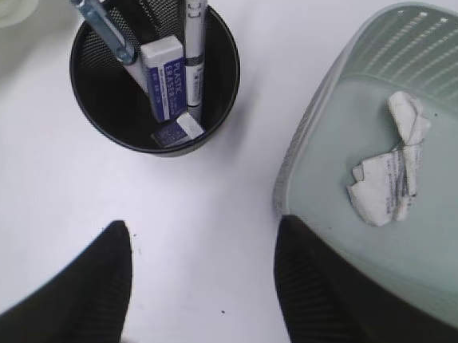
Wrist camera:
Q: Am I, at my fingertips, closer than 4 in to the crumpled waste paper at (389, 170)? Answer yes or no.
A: no
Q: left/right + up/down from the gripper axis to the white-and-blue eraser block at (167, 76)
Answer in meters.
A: left by 0.017 m and up by 0.032 m
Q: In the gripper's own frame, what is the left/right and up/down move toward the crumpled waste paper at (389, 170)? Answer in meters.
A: right by 0.133 m and down by 0.043 m
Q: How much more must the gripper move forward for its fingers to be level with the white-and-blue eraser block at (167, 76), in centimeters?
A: about 10.6 cm
